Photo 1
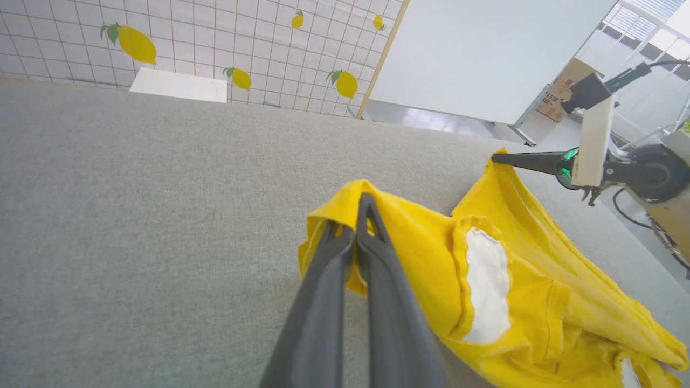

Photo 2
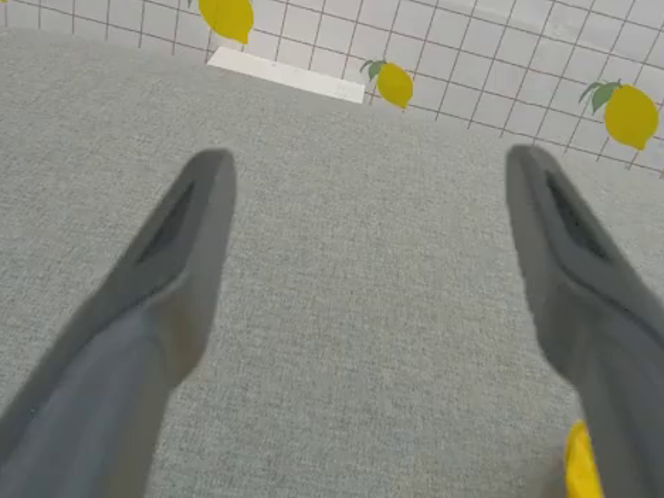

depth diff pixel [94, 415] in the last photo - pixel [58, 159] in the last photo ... -27 cm
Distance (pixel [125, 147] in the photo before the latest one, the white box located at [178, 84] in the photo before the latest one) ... 57 cm
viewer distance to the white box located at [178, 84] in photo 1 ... 69 cm
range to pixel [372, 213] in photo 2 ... 35 cm
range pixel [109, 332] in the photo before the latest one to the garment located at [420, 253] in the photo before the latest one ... 18 cm
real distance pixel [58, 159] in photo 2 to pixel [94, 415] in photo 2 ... 30 cm
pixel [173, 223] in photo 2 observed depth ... 9 cm
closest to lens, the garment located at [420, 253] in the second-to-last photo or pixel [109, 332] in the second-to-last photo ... The garment located at [420, 253] in the second-to-last photo
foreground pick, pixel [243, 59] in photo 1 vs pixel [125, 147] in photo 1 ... Pixel [125, 147] in photo 1
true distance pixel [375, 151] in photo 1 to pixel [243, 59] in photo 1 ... 60 cm
